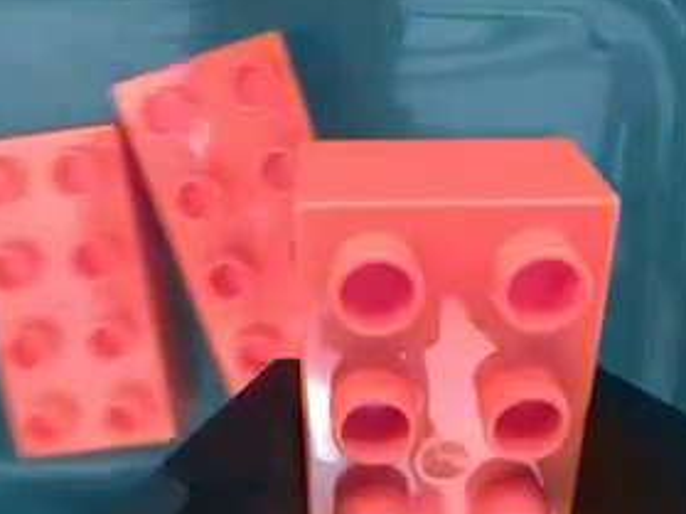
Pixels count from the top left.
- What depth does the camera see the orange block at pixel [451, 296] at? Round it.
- That's 0.08 meters.
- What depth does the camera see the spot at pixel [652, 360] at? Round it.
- That's 0.18 meters.
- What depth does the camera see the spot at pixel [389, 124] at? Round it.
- That's 0.17 meters.
